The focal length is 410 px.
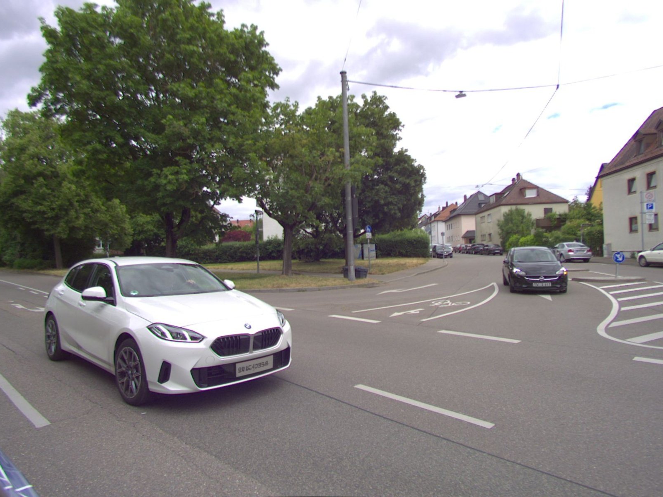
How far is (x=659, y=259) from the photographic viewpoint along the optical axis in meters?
22.1

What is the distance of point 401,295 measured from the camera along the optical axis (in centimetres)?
1440

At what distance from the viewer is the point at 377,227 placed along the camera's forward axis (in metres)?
27.0

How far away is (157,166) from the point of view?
2030 centimetres

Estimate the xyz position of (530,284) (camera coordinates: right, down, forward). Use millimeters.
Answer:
(6321, 1116, 13387)

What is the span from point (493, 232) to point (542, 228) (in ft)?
21.3

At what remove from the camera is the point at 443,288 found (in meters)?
16.9

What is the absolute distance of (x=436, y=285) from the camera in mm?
17987

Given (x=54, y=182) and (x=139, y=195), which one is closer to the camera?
(x=139, y=195)

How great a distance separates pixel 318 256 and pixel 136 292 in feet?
96.8

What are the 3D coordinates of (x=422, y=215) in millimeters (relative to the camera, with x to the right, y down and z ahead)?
(6576, -2309, 30254)

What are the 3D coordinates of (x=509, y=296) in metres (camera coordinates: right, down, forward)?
(5.69, 1.48, 13.42)

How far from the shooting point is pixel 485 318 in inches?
370

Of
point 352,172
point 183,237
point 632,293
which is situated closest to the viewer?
point 632,293

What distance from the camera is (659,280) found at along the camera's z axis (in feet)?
53.8

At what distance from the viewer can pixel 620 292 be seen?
43.4 ft

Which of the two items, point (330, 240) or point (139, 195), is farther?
point (330, 240)

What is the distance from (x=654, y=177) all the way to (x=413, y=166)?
16.8 m

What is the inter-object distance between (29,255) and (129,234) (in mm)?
9995

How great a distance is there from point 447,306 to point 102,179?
20.1 m

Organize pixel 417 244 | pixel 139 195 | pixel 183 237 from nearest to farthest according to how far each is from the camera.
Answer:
1. pixel 139 195
2. pixel 183 237
3. pixel 417 244

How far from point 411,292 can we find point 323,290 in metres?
3.40

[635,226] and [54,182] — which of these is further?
[54,182]
